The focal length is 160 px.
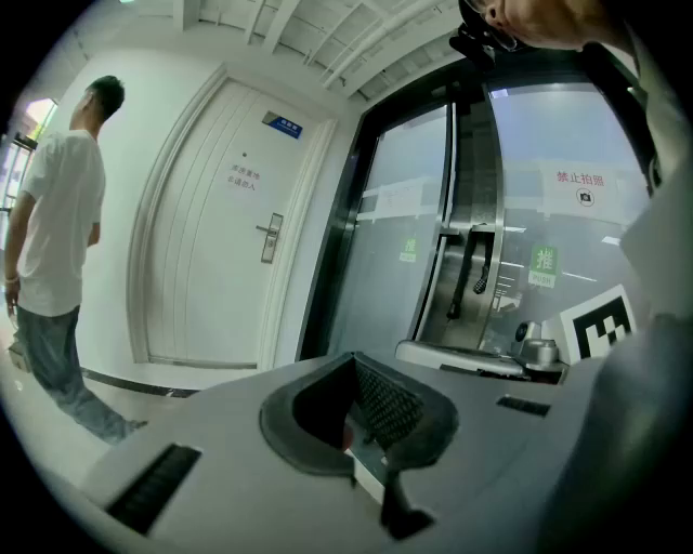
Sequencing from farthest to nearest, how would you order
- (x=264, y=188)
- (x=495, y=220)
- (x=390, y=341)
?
(x=264, y=188)
(x=390, y=341)
(x=495, y=220)

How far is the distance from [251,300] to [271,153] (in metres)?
1.082

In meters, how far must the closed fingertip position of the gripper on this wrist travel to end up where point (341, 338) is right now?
1.112

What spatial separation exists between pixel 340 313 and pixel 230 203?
3.568ft

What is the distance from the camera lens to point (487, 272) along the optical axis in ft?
1.771

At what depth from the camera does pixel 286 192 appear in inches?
42.68

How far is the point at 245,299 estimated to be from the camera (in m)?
1.027

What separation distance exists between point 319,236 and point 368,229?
1.295 feet

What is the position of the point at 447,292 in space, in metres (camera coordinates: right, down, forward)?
(0.434, 0.076, 0.652)

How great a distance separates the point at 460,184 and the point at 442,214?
0.196 m

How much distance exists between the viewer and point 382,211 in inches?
41.45

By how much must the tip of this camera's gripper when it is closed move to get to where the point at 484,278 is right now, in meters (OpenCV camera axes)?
(0.537, -0.041, 0.436)

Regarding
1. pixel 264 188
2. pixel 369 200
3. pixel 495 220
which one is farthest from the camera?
pixel 369 200

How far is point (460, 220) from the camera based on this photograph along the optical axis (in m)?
0.651

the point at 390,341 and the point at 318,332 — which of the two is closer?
the point at 390,341

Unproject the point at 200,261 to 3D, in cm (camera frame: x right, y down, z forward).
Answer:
(-94.3, -9.1, 83.0)

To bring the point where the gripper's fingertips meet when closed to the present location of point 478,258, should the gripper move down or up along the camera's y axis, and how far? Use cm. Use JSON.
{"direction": "up", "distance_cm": 12.7}

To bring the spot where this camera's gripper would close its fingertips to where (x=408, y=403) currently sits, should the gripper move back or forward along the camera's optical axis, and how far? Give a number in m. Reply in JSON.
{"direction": "back", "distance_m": 0.051}

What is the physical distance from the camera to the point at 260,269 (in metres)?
1.066

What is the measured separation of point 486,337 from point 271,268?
1278 mm

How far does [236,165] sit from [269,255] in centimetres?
68.1

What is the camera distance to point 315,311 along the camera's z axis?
1.262 meters

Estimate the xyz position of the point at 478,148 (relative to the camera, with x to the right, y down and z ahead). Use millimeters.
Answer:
(670, -660, 583)

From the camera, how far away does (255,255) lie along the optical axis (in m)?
1.030

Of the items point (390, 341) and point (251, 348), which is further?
point (251, 348)

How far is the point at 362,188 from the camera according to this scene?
1.243 metres

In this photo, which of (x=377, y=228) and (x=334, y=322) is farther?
(x=334, y=322)
